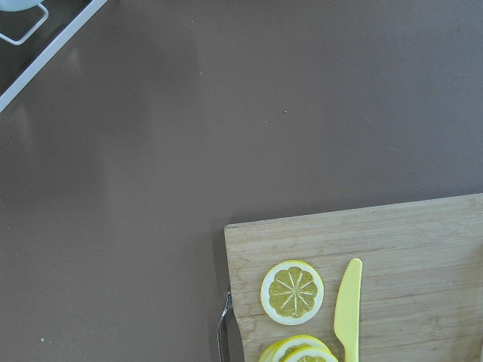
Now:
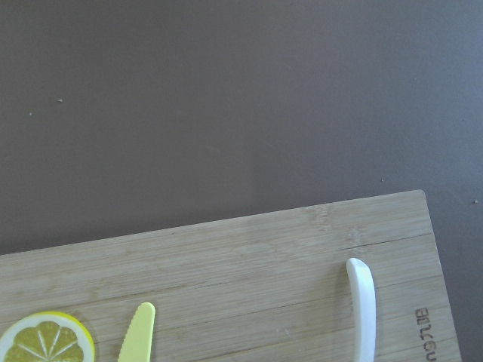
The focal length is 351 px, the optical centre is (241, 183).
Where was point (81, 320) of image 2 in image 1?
[313, 267]
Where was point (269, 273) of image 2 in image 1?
[439, 243]
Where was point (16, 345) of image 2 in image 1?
[275, 280]
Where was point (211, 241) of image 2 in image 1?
[399, 219]
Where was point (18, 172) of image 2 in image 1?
[260, 164]
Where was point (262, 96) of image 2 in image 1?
[433, 107]
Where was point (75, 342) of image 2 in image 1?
[312, 281]
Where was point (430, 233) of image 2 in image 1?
out of view
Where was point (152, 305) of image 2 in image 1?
[360, 260]
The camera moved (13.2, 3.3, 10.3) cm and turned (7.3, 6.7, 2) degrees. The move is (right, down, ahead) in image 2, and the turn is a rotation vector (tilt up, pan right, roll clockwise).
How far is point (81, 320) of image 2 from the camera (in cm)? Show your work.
In image 1: (313, 267)
Lens distortion: small
Corrected for the turn = (313, 267) rotated by (-7.3, -6.7, -2) degrees = (277, 312)
Parallax in x = 277 - 81 = 196 px
Pixels from centre = 277 - 241 = 36 px
Depth = (focal length · move right - pixels from centre · move ahead) / parallax = (351 · 13.2 - 36 · 10.3) / 196 = (4633.2 - 370.8) / 196 = 4262.4 / 196 = 21.7 cm
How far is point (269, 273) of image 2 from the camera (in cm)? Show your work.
In image 1: (439, 243)
Lens distortion: small
Corrected for the turn = (439, 243) rotated by (-7.3, -6.7, -2) degrees = (395, 279)
Parallax in x = 395 - 269 = 126 px
Pixels from centre = 395 - 241 = 154 px
Depth = (focal length · move right - pixels from centre · move ahead) / parallax = (351 · 13.2 - 154 · 10.3) / 126 = (4633.2 - 1586.2) / 126 = 3047 / 126 = 24.2 cm
